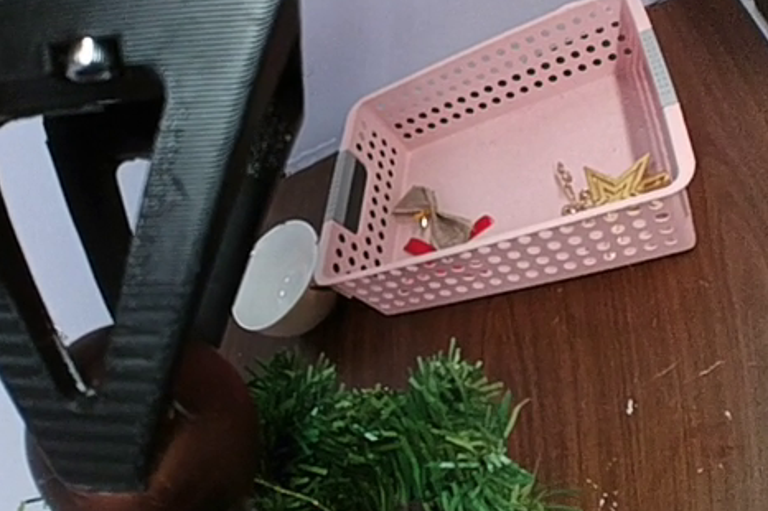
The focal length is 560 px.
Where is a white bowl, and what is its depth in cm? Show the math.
Location: (279, 284)
Opposite edges: (273, 335), (310, 226)
Span in pixels = √((310 − 273)² + (335 − 226)²) = 115 px
Actual span ≈ 10.9 cm
Depth = focal length × actual span / span in pixels = 560 × 10.9 / 115 = 53.1 cm
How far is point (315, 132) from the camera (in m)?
0.754
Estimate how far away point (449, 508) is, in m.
0.149
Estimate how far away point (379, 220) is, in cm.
51.6
